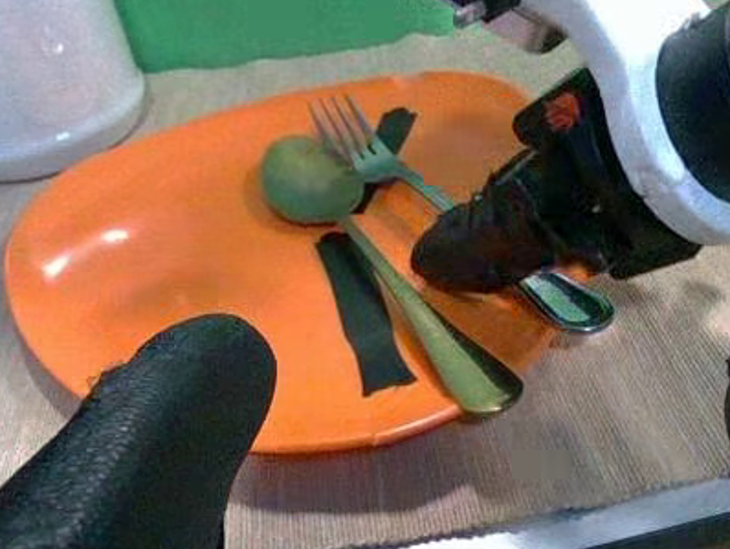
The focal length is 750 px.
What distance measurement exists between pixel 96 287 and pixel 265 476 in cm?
11.5

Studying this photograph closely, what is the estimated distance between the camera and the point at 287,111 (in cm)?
37.2

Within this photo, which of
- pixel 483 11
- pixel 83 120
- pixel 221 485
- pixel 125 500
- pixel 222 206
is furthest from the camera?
pixel 83 120

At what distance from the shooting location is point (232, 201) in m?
0.330

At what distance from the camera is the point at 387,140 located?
1.140ft

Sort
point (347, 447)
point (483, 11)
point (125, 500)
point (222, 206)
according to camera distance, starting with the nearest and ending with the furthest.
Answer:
point (125, 500) → point (483, 11) → point (347, 447) → point (222, 206)

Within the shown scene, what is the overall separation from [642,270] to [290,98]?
22.6 cm

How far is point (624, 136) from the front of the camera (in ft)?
0.552

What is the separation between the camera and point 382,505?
20.7 cm

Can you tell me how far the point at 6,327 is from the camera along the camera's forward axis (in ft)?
0.958

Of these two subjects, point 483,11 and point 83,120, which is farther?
point 83,120

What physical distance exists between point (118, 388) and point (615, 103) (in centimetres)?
13.5

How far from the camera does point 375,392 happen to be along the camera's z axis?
0.750ft

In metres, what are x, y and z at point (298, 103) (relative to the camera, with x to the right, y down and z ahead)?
(-0.032, -0.083, 0.375)

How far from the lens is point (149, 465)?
68 millimetres

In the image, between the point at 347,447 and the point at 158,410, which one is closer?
the point at 158,410

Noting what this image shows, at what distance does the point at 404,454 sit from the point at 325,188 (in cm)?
12.6

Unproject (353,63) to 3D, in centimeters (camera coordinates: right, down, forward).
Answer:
(-0.6, -12.2, 44.0)

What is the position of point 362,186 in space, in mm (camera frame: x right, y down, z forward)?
(-1, -36, 312)

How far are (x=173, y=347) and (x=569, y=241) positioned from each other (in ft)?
0.460

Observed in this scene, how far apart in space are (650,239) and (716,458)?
6.9 cm

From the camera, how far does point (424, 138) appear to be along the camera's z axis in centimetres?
34.4
